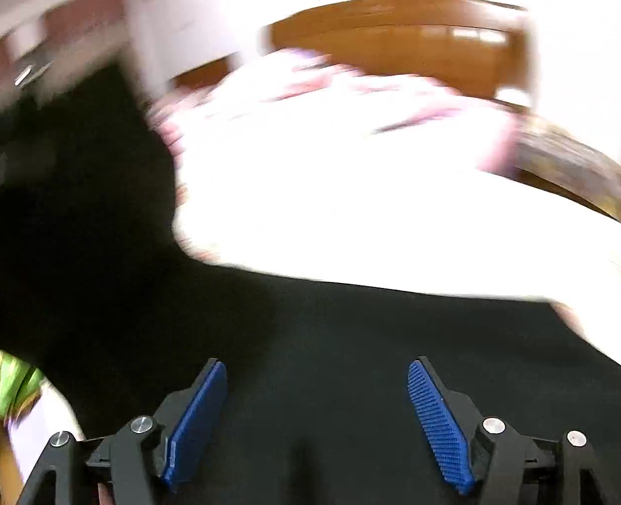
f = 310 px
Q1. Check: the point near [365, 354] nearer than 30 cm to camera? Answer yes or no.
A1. Yes.

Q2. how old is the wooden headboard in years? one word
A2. Unknown

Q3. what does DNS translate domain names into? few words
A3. IP addresses

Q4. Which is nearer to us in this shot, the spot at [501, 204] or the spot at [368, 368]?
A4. The spot at [368, 368].

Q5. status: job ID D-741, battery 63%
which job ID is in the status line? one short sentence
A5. The job ID is D-741.

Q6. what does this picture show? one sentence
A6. A gripper with two blue-padded jaws is in front of a large piece of black fabric, with a bed and wooden headboard behind it.

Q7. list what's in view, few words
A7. Gripper jaws, black fabric, bed, wooden headboard, bedding

